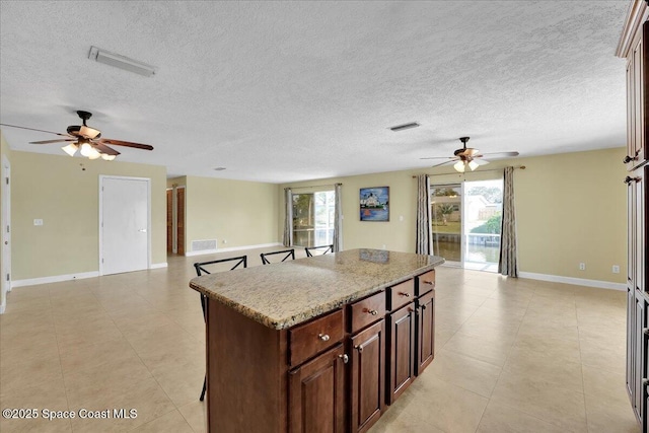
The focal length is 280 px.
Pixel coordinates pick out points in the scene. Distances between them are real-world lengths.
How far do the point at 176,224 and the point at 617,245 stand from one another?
1038 cm

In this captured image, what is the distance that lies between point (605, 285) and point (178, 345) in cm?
662

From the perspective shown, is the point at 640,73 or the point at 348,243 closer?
the point at 640,73

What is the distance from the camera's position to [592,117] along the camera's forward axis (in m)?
3.23

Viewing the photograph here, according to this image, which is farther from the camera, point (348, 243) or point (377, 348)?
point (348, 243)

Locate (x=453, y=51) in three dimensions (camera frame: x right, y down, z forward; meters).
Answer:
(0.89, -1.14, 1.93)

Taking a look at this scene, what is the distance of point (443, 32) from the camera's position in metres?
1.73

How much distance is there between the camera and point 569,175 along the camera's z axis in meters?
5.14

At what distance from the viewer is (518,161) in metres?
5.62

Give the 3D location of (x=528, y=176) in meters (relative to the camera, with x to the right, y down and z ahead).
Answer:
(4.04, -0.78, 5.54)

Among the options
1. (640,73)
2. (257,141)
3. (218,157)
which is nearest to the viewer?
(640,73)

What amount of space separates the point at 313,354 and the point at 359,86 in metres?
2.17

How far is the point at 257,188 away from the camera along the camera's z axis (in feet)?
32.5

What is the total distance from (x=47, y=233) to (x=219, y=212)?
4.16m

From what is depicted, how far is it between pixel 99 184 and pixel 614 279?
9.75m

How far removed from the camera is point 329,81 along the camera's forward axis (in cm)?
236

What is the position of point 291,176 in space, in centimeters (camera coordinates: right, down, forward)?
(-100, -120, 849)

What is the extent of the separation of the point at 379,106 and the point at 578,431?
293 centimetres

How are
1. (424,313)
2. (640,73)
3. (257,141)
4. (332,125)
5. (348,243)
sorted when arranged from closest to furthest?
(640,73) → (424,313) → (332,125) → (257,141) → (348,243)

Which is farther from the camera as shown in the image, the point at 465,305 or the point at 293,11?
the point at 465,305

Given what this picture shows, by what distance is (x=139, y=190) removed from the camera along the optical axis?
6285 mm

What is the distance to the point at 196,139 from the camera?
418 cm

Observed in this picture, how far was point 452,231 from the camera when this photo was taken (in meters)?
6.57
